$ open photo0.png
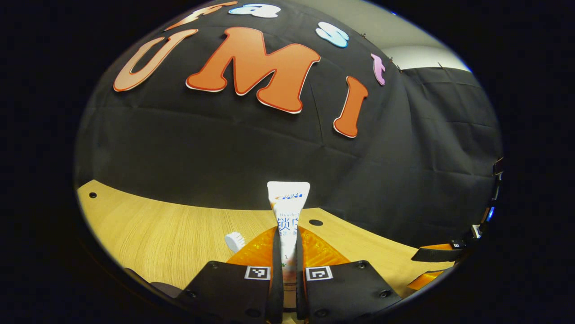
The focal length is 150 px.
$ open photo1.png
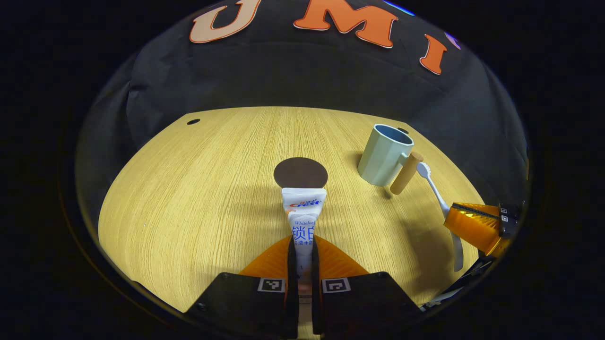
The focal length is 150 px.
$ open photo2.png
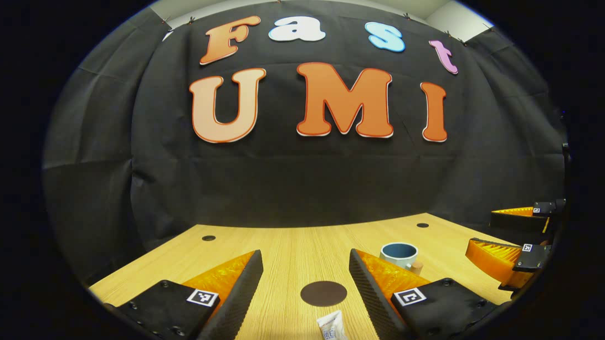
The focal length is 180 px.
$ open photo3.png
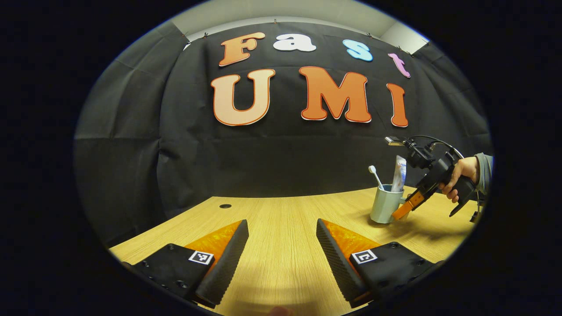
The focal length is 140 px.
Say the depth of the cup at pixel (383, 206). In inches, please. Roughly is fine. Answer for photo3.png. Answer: 12
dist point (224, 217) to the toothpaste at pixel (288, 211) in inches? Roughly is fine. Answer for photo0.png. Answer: 15
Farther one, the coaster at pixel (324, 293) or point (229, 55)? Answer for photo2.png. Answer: point (229, 55)
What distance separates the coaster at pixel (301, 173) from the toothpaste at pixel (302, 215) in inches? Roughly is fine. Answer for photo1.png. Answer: 6
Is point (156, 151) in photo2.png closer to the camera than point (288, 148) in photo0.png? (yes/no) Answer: No
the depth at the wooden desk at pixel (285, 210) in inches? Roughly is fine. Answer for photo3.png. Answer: 21
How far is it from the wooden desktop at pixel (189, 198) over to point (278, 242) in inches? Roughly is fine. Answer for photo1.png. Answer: 8
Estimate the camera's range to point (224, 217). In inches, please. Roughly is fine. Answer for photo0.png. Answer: 16
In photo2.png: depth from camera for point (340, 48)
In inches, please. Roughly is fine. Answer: 25
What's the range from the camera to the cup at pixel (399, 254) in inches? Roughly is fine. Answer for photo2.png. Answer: 11
